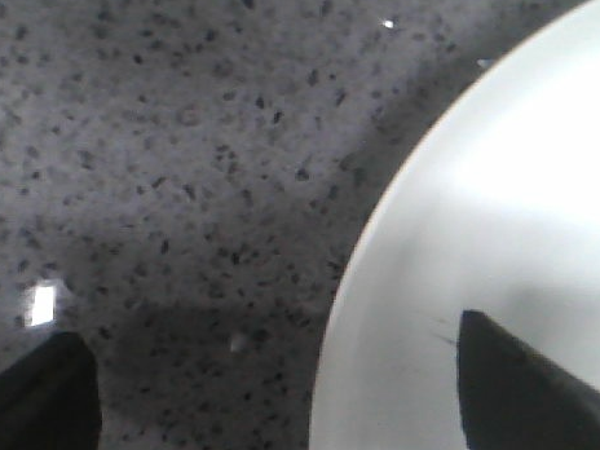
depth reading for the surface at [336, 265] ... 0.135 m
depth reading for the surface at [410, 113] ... 0.135 m
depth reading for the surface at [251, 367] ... 0.134 m
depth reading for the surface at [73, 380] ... 0.097 m
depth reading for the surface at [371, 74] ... 0.133 m
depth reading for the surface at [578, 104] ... 0.133 m
